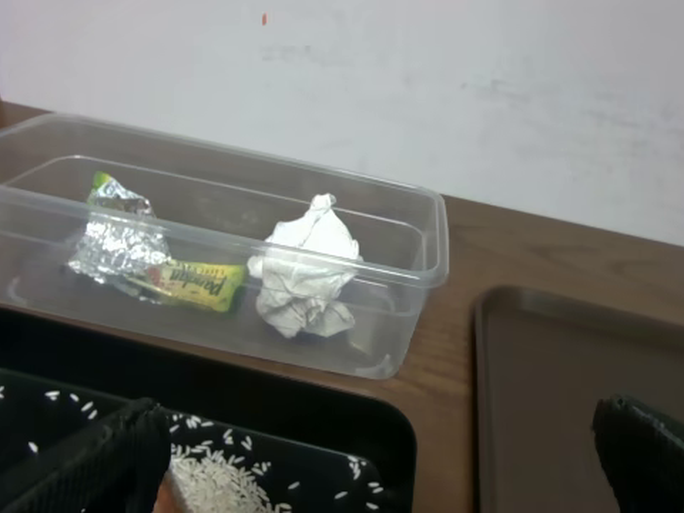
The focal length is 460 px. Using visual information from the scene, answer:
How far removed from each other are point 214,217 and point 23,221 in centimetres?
13.9

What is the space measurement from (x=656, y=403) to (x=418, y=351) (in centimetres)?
18.8

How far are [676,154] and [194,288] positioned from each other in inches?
22.04

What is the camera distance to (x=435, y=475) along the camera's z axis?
0.27 m

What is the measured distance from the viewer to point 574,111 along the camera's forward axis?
0.52m

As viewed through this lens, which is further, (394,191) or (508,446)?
(394,191)

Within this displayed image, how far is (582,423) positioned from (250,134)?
49.4cm

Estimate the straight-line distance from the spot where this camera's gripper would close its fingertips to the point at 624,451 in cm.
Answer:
4.8

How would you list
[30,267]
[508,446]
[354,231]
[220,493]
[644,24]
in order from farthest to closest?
1. [644,24]
2. [354,231]
3. [30,267]
4. [508,446]
5. [220,493]

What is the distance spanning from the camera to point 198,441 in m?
0.27

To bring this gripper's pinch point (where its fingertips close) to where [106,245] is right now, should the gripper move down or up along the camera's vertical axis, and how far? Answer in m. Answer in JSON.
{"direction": "up", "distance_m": 0.040}

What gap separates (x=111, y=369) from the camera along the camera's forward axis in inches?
10.90

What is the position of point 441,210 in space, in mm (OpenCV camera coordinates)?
(73, -34, 337)

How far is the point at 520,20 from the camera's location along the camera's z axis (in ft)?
1.57

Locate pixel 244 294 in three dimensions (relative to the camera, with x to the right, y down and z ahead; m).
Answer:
(-0.060, 0.023, 0.292)

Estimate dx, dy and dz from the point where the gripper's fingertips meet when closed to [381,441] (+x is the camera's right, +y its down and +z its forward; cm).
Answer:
(1.6, 7.0, 16.5)

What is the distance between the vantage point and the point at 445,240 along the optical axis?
30.1 centimetres

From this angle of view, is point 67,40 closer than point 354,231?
No

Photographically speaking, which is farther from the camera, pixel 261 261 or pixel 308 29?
pixel 308 29

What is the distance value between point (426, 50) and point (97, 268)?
0.40 metres

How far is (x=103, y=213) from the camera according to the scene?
0.27 metres

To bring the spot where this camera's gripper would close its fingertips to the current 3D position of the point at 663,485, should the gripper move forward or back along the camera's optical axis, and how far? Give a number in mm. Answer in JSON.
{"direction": "back", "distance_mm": 23}

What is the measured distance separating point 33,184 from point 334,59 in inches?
13.06

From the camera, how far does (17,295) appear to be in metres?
0.33

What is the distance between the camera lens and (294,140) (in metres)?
0.60

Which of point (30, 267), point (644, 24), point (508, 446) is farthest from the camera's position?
point (644, 24)

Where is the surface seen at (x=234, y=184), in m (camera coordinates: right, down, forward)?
(-0.087, -0.059, 0.385)
